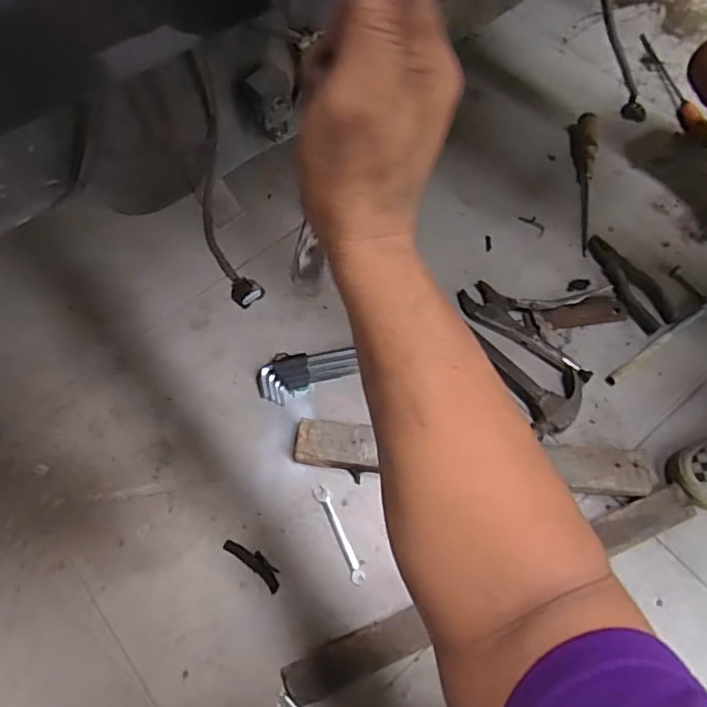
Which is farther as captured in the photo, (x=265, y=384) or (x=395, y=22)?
(x=265, y=384)

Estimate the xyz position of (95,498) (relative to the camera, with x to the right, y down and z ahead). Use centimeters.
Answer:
(-34.9, 19.6, 77.9)

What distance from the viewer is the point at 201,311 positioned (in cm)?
90.8

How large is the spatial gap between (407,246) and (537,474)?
126mm

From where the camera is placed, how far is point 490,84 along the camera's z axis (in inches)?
41.60

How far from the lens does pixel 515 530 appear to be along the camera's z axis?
0.881 feet

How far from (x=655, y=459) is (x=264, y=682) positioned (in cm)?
56.8

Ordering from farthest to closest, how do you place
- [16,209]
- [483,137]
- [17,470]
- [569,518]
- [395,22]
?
[483,137] > [17,470] > [16,209] > [569,518] > [395,22]

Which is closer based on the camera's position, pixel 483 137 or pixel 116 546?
pixel 116 546

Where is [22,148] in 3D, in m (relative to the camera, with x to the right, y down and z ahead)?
(-0.224, -0.139, 0.388)

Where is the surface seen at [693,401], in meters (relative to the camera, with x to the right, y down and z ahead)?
(0.461, 0.065, 0.795)

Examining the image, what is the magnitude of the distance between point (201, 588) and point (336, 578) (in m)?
0.17

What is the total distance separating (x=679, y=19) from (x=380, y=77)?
3.902 feet

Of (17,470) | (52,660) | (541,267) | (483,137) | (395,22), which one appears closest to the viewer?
(395,22)

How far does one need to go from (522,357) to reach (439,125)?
62.1cm

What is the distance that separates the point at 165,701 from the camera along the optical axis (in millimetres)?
684

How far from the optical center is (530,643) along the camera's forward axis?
0.26 metres

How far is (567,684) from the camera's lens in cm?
23.4

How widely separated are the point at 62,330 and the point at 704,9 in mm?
1290

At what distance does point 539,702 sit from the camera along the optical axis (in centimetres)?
23.6

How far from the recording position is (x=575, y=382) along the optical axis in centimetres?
79.8

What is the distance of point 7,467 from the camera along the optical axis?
80.5 cm
